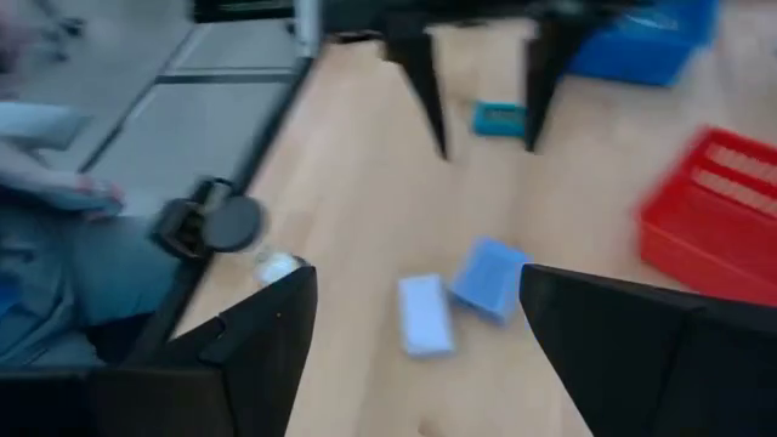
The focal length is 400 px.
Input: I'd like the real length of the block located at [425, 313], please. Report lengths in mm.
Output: 64
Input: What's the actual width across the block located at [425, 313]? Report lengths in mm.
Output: 37
